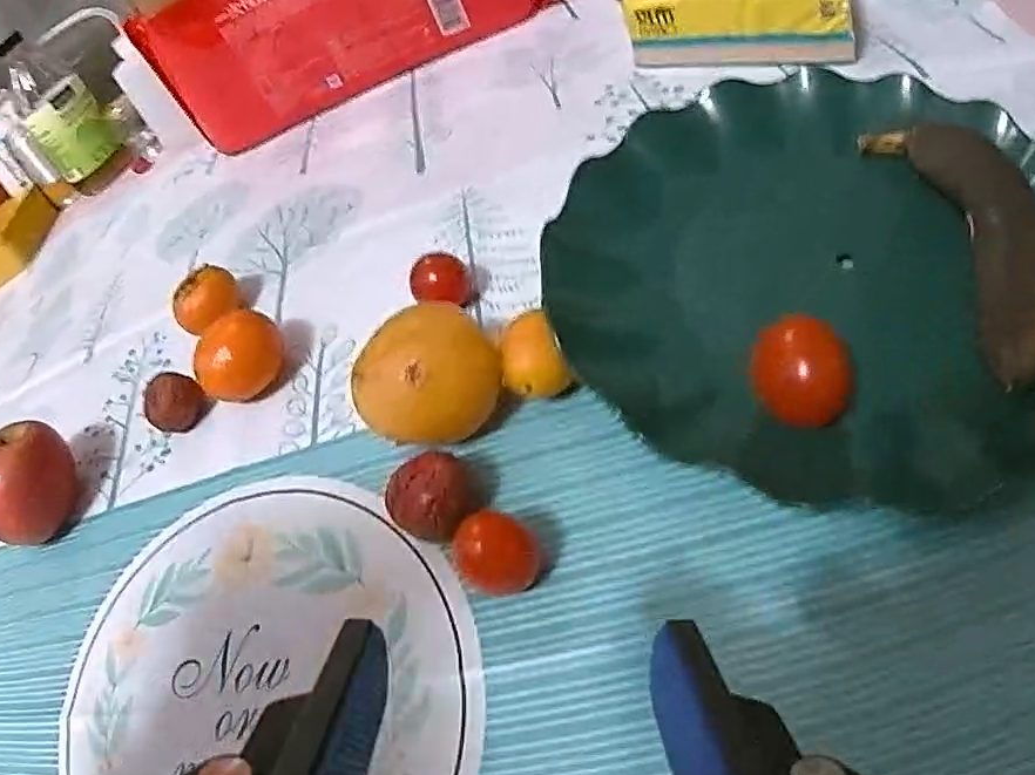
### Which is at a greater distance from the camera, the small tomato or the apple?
the apple

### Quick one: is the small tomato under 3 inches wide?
yes

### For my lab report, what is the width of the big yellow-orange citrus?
approx. 2.1 inches

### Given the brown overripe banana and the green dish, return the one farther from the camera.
the green dish

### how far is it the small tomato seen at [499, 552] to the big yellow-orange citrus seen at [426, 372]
approx. 2.6 inches

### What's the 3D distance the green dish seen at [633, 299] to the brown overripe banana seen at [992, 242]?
approx. 5.6 inches

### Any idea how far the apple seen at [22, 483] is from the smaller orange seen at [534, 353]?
approx. 10.3 inches

